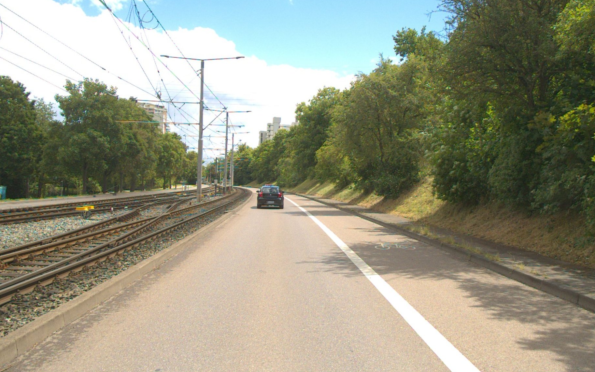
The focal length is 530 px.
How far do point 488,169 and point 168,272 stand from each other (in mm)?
10572

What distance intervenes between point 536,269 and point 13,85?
6310 centimetres

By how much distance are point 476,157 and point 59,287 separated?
12.5 metres

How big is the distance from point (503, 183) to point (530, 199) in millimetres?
1002

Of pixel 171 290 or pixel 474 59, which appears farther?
pixel 474 59

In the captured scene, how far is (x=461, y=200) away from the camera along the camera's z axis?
1831 centimetres

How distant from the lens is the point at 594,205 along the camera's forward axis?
10650 mm

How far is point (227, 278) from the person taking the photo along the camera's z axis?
871cm

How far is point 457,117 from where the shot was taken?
731 inches

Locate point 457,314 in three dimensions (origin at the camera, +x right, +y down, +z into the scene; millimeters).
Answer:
(1951, 1494, 6428)

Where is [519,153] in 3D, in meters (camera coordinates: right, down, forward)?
(5.62, -0.78, 13.30)

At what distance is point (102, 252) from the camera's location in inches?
449

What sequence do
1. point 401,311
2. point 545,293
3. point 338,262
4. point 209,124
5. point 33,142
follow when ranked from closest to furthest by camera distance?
point 401,311 < point 545,293 < point 338,262 < point 209,124 < point 33,142

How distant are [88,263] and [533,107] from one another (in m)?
11.4

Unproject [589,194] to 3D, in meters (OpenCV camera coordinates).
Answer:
(6.02, 0.17, 10.81)

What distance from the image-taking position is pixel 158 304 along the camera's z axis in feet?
22.3

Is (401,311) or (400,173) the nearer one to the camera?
(401,311)

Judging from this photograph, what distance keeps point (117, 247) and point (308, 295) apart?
6.53 meters

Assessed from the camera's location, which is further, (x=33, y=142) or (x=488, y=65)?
(x=33, y=142)

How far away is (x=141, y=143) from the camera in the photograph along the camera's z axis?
190 feet

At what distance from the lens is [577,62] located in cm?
1324

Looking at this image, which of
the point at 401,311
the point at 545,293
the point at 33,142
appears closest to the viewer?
the point at 401,311

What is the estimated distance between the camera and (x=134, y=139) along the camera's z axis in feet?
185
